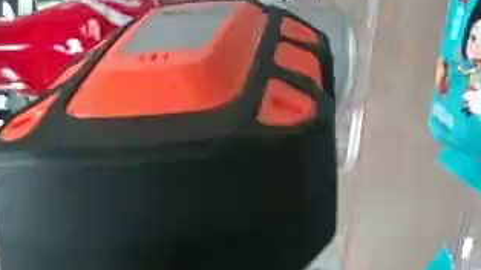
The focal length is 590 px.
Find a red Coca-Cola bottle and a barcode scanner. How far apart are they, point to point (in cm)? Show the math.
Red Coca-Cola bottle: at (20, 54), depth ≈ 24.2 cm
Barcode scanner: at (161, 192), depth ≈ 7.6 cm
Offset across the image ≈ 9.5 cm
Depth offset = 24.2 − 7.6 = 16.6 cm
Total distance = √(offset across the image² + depth offset²) = √(9.5² + 16.6²) = 19.1 cm
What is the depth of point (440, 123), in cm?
23.4
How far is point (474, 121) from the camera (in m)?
0.21
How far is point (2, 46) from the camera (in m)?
0.24
